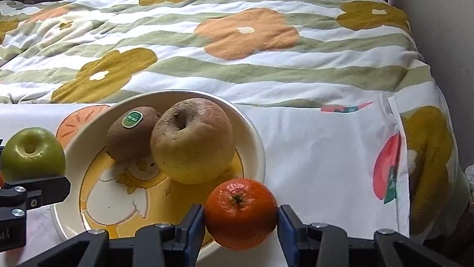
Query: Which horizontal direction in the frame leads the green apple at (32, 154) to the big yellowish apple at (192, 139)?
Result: right
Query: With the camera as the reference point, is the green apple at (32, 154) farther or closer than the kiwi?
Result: closer
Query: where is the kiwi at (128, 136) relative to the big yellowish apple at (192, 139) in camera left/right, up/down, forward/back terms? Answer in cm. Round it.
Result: left: 7; up: 0; forward: 5
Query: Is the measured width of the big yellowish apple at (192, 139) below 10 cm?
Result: Yes
